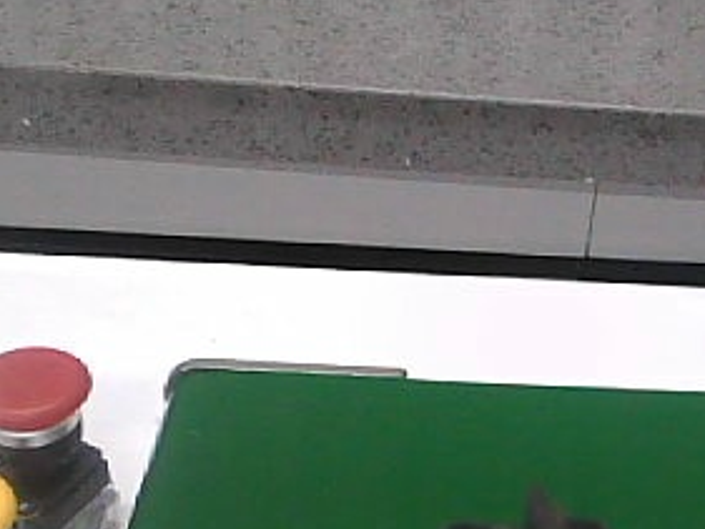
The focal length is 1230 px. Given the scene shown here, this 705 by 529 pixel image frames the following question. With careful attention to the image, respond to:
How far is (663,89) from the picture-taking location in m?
0.56

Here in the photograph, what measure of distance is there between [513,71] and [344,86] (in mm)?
80

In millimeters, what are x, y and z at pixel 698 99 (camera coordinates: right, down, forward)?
(157, -76, 549)

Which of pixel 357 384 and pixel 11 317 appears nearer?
pixel 357 384

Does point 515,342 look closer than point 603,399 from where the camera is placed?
No

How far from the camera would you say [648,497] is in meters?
0.37

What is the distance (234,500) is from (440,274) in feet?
0.82

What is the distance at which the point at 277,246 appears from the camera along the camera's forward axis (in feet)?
2.00

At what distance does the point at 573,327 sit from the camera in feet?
1.85

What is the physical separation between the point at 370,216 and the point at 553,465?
230 millimetres

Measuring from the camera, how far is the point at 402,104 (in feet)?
1.80

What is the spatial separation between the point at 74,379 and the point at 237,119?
18.5 centimetres

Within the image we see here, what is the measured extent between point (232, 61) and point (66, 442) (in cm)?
21.6

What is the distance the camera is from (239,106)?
55.8 cm

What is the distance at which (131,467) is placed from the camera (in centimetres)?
48.5

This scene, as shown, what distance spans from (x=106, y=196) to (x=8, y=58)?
0.07 m

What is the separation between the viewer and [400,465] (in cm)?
38.6

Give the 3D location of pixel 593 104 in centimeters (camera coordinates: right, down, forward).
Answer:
(10.7, -7.2, 54.4)

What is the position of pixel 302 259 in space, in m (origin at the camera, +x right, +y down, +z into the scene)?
(-0.024, -0.002, 0.607)

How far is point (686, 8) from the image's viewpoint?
0.64m
